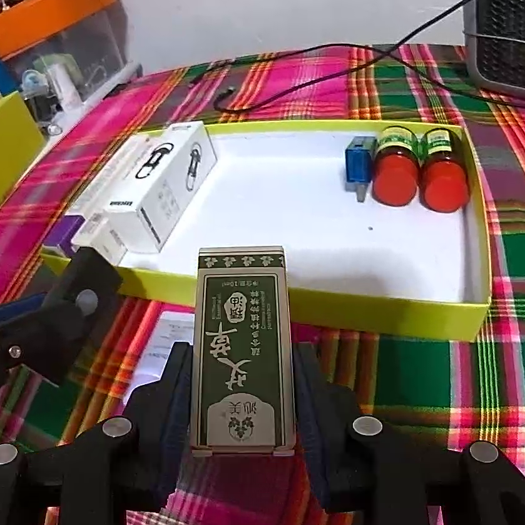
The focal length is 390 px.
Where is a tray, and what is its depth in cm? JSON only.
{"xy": [312, 314], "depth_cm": 18.9}
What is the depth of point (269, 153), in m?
0.302
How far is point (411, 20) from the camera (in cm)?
54.8
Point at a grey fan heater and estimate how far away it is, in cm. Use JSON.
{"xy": [522, 34], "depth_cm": 24.8}
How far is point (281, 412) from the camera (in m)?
0.104
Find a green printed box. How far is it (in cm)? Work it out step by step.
Position in the image: (243, 355)
Edge pixels: (196, 352), (292, 351)
Size in the image = √((292 − 196)² + (352 − 351)²) = 96 px
Physical size ≈ 2.9 cm
Depth = focal length × physical size ÷ size in the image = 390 × 2.9 ÷ 96 = 11.8 cm
